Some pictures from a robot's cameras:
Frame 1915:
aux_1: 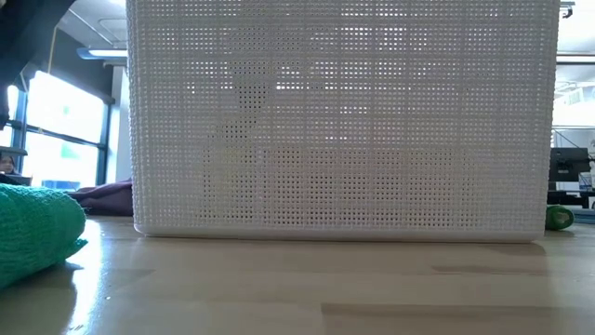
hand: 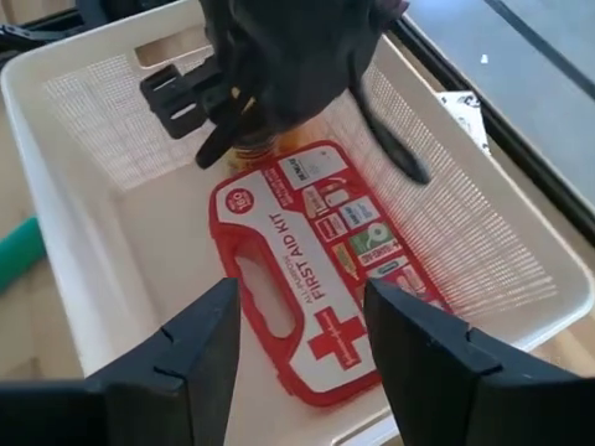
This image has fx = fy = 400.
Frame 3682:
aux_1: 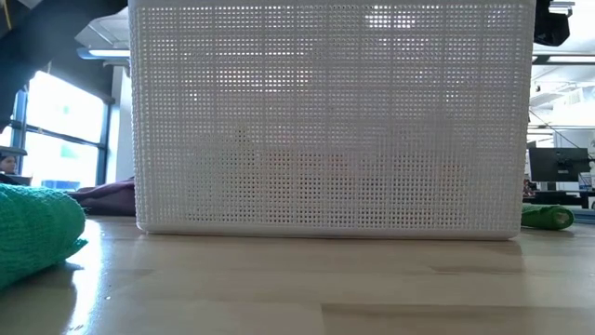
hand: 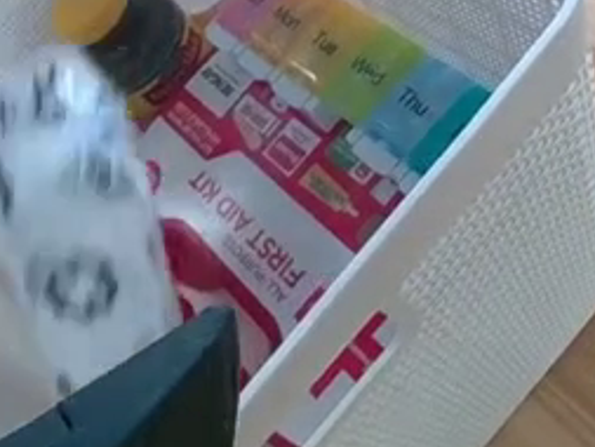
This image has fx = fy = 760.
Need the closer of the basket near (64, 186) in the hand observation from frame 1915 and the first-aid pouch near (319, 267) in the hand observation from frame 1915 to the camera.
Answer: The basket.
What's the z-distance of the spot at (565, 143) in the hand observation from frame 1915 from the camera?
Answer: About 165.2 centimeters.
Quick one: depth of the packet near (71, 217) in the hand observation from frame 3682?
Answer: About 26.2 centimeters.
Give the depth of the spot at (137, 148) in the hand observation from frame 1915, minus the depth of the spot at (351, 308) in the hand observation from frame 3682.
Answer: 24.5 centimeters.
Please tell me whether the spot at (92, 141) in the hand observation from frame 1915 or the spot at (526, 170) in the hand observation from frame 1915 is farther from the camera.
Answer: The spot at (526, 170) in the hand observation from frame 1915.
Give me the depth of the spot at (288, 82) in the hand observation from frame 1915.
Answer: About 21.3 centimeters.
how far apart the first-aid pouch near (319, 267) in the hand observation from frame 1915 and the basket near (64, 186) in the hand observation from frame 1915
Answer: About 23.1 centimeters.
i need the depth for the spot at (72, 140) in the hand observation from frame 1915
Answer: About 38.2 centimeters.
